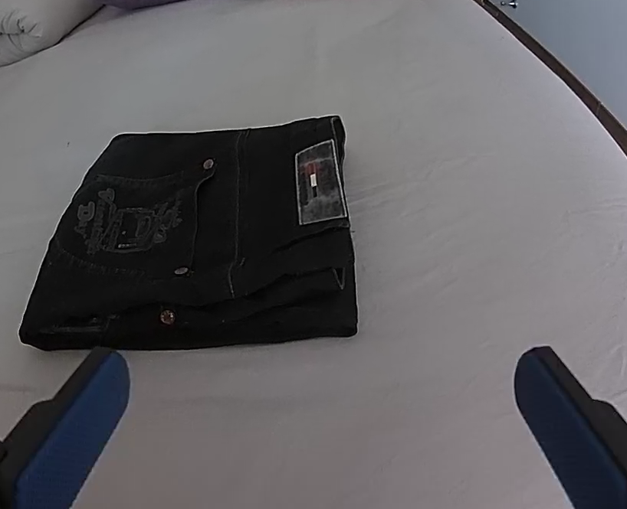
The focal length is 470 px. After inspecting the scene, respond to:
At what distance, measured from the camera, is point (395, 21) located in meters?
0.74

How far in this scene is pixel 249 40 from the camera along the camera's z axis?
0.74m

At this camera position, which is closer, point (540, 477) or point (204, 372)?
point (540, 477)

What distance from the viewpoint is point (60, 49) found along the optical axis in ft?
2.97

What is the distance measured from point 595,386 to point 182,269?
284 mm

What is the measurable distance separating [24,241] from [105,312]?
223mm

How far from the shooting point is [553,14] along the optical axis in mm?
1801

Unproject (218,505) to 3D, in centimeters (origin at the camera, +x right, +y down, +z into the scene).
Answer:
(-5.3, 14.3, 23.6)

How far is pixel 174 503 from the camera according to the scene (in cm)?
23.8

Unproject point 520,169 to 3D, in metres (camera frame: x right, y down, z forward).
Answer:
(0.197, -0.078, 0.413)

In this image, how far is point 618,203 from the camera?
35.9 centimetres

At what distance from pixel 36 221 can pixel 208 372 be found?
0.31 metres

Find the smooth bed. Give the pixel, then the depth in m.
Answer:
(434,447), 0.247 m

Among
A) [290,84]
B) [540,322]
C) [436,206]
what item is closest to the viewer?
[540,322]

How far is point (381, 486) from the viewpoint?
23.6cm

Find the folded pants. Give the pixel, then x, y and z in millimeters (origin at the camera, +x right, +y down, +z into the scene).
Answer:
[205, 240], at (-79, -9, 338)

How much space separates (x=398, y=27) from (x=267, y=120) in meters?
0.36

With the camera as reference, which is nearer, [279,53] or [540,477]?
[540,477]

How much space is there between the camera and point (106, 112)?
61.5 cm
